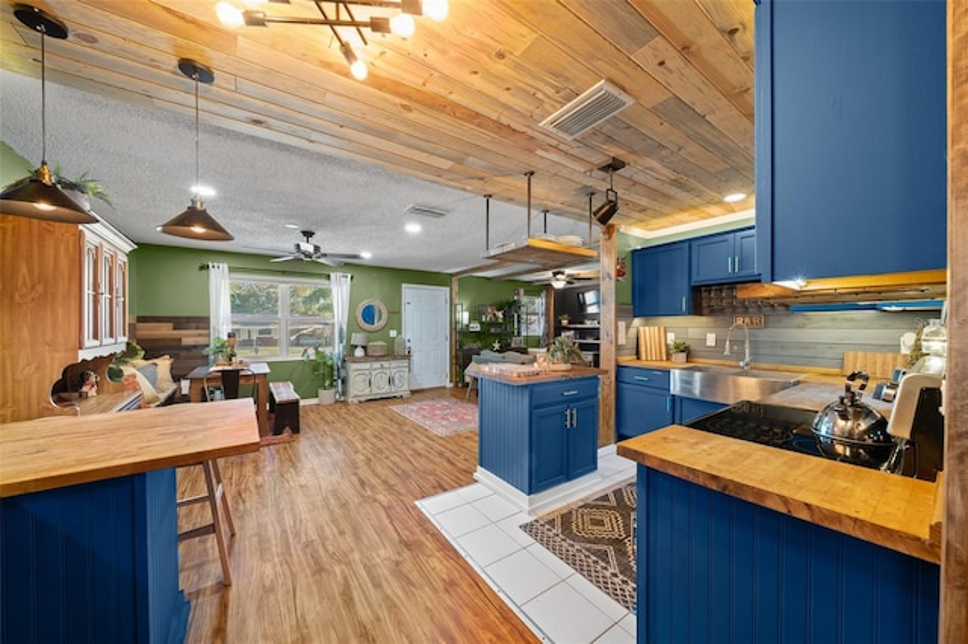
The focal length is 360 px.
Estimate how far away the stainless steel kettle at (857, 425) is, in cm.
119.1
